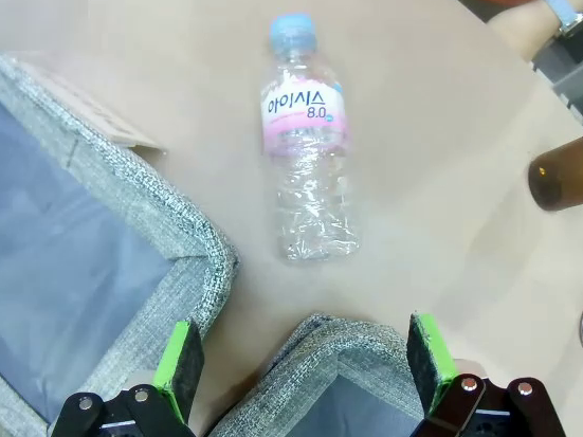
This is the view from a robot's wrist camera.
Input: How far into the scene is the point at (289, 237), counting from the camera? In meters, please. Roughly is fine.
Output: 0.26
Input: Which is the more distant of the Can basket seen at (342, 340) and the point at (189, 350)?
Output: Can basket seen at (342, 340)
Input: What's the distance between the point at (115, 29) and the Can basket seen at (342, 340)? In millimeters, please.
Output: 290
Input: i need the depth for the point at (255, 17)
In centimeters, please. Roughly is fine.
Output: 29
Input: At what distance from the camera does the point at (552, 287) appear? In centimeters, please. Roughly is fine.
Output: 29
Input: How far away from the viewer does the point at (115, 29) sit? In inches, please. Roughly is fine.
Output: 11
